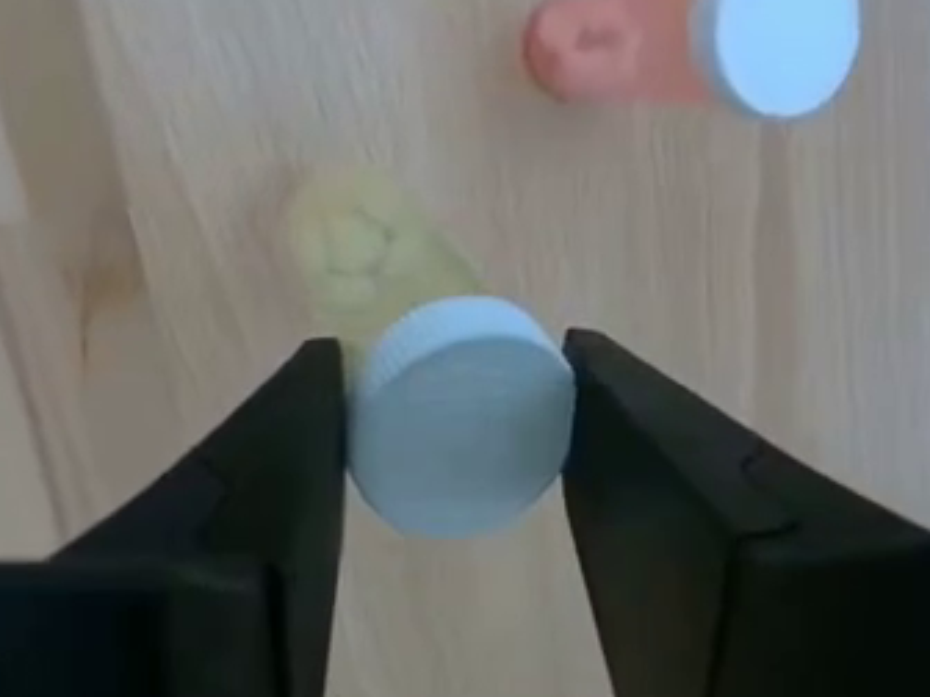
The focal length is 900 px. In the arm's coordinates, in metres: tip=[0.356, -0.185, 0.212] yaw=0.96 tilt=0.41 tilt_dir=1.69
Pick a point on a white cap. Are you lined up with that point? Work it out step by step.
White cap: at (460, 410)
Going straight down, the gripper lands at: (439, 379)
Offset right in the picture ≈ -0.004 m
Offset up in the picture ≈ 0.001 m
Picture right, in the arm's axes = (cos(yaw), sin(yaw)) = (cos(0.96), sin(0.96)) = (0.574, 0.819)
Picture up, in the arm's axes = (-sin(yaw), cos(yaw)) = (-0.819, 0.574)
Move = offset right × picture right + offset up × picture up = -0.004 × (0.574, 0.819) + 0.001 × (-0.819, 0.574) = (-0.003, -0.003) m
New position = tip + move = (0.356, -0.185) + (-0.003, -0.003) = (0.353, -0.188) m
Distance to move = √((-0.003)² + (-0.003)²) = 0.004 m
Lined up (within 0.02 m)? 0.004 < 0.02, so yes
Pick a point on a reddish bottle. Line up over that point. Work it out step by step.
Reddish bottle: at (602, 42)
Going straight down, the gripper lands at: (439, 379)
Offset right in the picture ≈ 0.054 m
Offset up in the picture ≈ 0.048 m
Picture right, in the arm's axes = (cos(yaw), sin(yaw)) = (cos(0.96), sin(0.96)) = (0.574, 0.819)
Picture up, in the arm's axes = (-sin(yaw), cos(yaw)) = (-0.819, 0.574)
Move = offset right × picture right + offset up × picture up = 0.054 × (0.574, 0.819) + 0.048 × (-0.819, 0.574) = (-0.008, 0.072) m
New position = tip + move = (0.356, -0.185) + (-0.008, 0.072) = (0.348, -0.113) m
Distance to move = √((-0.008)² + 0.072²) = 0.072 m
Already lined up (within 0.02 m)? 0.072 ≥ 0.02, so no
